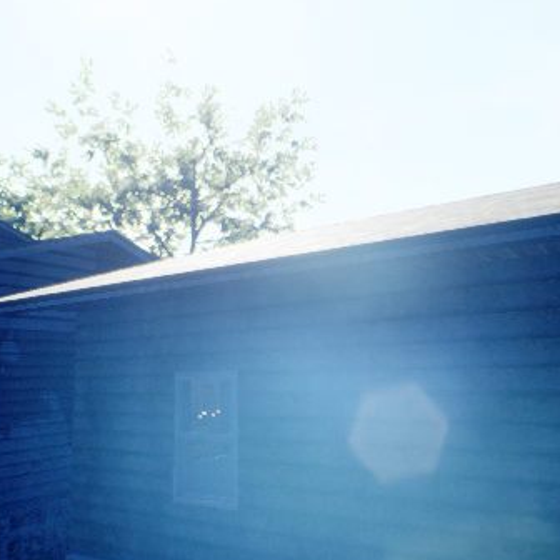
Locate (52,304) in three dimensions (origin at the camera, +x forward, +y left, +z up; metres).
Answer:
(6.56, 2.58, -0.31)

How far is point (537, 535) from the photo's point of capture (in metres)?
4.14

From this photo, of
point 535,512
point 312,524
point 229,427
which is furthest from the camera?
point 229,427

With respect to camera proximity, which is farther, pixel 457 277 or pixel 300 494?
pixel 300 494

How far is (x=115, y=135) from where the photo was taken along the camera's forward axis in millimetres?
37177

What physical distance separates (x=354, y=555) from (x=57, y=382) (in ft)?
27.3

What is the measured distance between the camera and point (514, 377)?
14.6 ft

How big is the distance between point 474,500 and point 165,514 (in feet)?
13.1

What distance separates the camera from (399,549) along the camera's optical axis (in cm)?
486

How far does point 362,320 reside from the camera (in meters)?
5.44

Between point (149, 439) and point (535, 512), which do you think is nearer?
point (535, 512)

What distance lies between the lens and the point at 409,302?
515cm

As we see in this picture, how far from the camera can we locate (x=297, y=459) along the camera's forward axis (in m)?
5.70

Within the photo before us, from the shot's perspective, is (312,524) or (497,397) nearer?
(497,397)

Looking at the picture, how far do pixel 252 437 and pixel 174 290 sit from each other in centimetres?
194

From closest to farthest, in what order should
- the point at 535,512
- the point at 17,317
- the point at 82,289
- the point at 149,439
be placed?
the point at 535,512 → the point at 82,289 → the point at 149,439 → the point at 17,317

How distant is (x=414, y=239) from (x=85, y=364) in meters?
5.90

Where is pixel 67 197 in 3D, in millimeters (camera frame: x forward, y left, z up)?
(35442, 12885, 4956)

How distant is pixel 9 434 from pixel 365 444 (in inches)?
321

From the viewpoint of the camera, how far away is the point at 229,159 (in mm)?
37001

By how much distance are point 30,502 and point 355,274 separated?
8.92 m

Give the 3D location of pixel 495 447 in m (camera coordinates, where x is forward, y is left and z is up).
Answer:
(4.45, -1.92, -1.50)

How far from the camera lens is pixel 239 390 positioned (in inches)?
248
